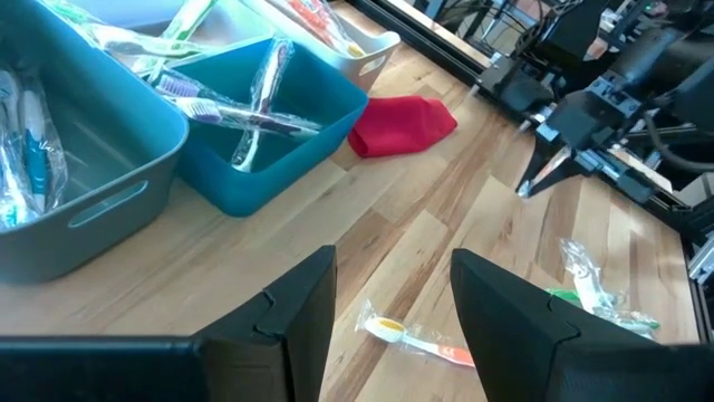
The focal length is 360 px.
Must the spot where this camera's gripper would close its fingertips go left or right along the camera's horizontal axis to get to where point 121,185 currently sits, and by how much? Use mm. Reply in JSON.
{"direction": "left", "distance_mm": 146}

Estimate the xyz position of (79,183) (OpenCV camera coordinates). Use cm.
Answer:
(-20.8, -1.5, 26.6)

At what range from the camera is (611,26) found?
4.907ft

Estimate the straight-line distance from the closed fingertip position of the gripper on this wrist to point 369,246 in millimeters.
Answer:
233

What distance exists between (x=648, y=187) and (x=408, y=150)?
0.25 meters

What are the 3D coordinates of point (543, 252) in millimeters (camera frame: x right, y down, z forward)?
(222, 59, 432)

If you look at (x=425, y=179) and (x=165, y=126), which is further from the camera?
(x=425, y=179)

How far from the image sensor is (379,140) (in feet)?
1.42

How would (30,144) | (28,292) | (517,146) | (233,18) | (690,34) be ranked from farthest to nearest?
(517,146), (233,18), (690,34), (30,144), (28,292)

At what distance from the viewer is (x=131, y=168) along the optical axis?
0.956 ft

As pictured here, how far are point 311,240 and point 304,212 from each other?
31 millimetres

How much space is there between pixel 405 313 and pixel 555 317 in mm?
256

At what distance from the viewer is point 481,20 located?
8.515ft

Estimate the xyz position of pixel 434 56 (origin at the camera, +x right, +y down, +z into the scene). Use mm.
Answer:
(139, -272, 665)

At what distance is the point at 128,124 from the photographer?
0.28 meters

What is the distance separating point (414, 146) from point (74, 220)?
355 millimetres

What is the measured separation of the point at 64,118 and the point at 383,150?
30.3 centimetres

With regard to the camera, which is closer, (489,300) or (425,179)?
(489,300)

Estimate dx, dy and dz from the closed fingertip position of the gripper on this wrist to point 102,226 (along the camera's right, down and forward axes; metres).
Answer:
(-0.170, -0.005, 0.113)

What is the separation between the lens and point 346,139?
42.9cm

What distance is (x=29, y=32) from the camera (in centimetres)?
28.0

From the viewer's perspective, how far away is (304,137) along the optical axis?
362 mm

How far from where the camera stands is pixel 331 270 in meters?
0.09

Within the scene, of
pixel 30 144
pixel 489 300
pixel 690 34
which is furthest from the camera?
pixel 690 34

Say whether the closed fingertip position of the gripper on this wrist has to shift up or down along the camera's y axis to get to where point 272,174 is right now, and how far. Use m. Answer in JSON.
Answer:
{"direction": "up", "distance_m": 0.042}

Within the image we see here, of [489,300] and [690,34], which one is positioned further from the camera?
[690,34]

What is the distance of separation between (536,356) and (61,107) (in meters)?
0.38
